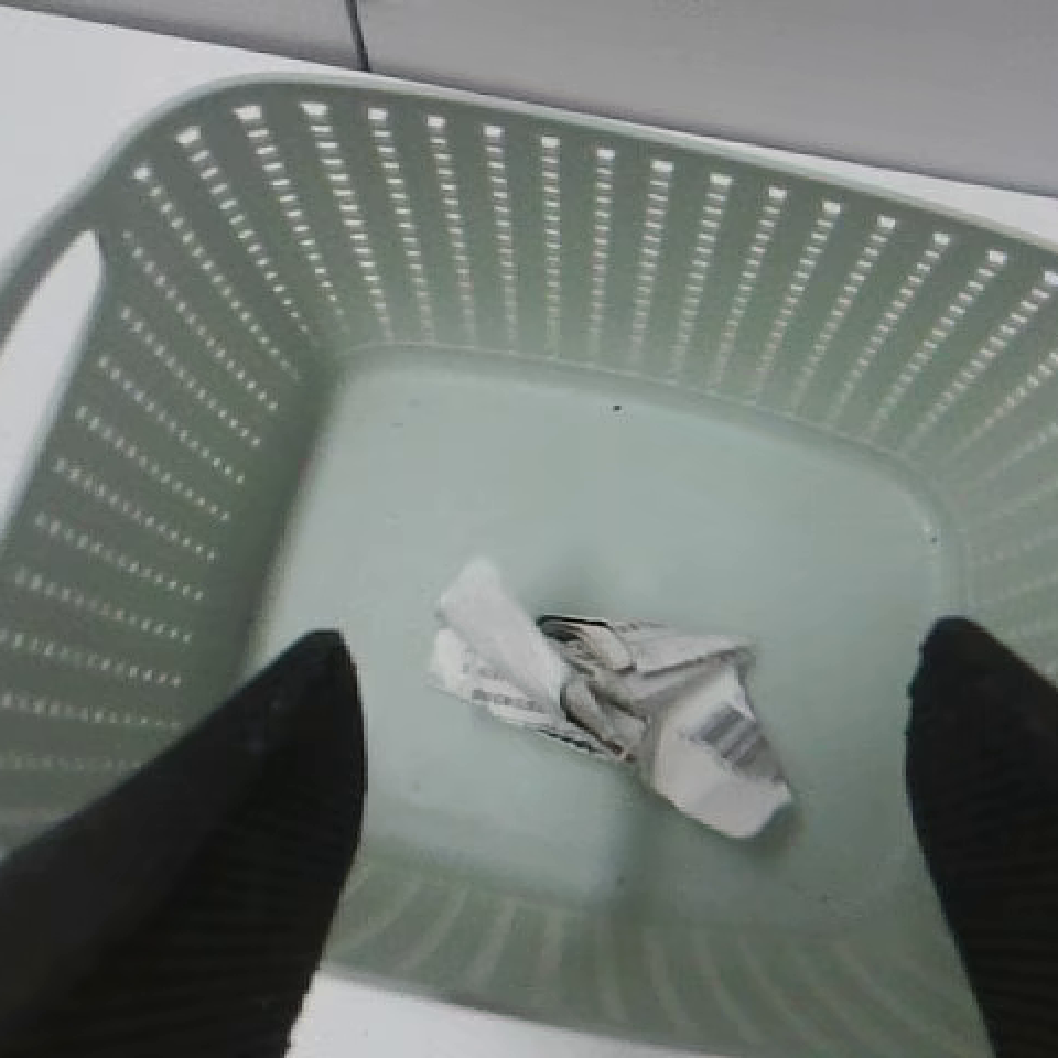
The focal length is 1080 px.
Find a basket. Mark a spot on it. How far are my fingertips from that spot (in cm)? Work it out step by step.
Where the fingertips would meet: pixel (643, 715), depth ≈ 12.1 cm
Basket: pixel (408, 331), depth ≈ 25.4 cm
Ahead = object depth − fingertip depth = 25.4 − 12.1 = 13.3 cm
Right of the fingertips ≈ -5.6 cm
Down from the fingertips ≈ -6.2 cm
Distance = √(ahead² + right² + down²) = √(13.3² + (-5.6)² + (-6.2)²) = 15.7 cm
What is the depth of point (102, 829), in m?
0.080
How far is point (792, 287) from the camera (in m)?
0.221
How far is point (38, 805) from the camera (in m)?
0.187
